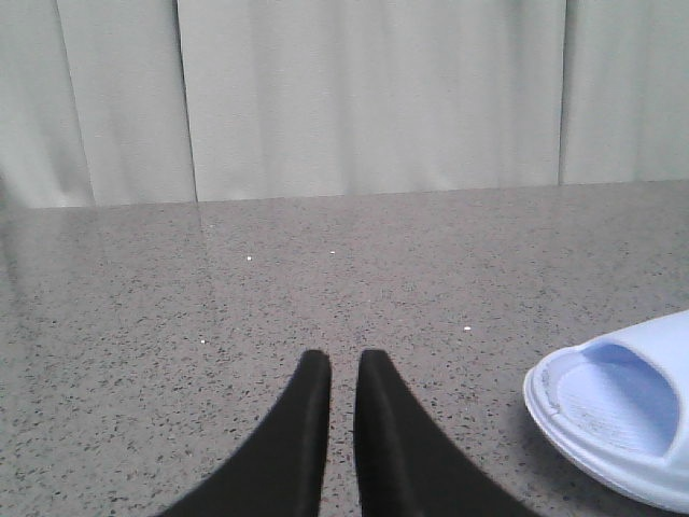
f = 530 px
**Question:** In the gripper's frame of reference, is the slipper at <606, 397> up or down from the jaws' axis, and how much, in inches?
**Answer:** 3.2 inches down

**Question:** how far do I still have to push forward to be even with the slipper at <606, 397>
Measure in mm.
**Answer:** 102 millimeters

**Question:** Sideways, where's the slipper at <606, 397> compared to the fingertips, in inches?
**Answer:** 4.7 inches to the right

